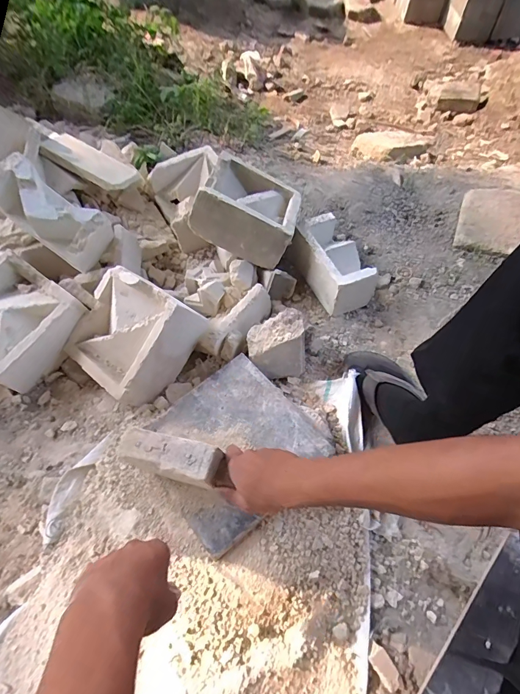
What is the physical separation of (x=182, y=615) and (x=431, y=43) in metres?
2.598

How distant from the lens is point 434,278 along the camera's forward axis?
855 mm

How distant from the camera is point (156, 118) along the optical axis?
119.8 cm

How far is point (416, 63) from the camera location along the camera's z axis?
196.2 cm

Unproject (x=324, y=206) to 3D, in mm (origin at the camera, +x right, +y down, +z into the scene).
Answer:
(167, -357, 993)

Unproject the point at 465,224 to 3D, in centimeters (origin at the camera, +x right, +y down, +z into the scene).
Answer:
(48.7, -28.7, 89.5)

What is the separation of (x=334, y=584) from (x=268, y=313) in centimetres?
51.6

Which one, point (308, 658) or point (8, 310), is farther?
point (8, 310)

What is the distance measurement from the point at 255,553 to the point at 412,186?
1.026 m

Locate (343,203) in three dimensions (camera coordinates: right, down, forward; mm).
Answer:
(218, -365, 994)

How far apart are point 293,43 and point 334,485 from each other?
2.226 meters

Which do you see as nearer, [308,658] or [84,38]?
[308,658]

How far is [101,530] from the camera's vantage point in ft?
1.890

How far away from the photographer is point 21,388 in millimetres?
733

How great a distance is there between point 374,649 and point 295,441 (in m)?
0.311

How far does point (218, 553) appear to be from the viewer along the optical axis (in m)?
0.526

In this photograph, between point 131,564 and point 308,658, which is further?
point 308,658

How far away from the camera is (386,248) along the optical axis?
0.919 metres

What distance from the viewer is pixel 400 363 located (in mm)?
758

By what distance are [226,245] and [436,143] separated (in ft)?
3.754

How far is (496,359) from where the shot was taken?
1.286 feet

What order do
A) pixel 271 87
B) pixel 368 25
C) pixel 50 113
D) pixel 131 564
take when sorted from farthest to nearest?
pixel 368 25 → pixel 271 87 → pixel 50 113 → pixel 131 564

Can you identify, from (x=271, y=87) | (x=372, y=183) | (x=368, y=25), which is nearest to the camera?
(x=372, y=183)
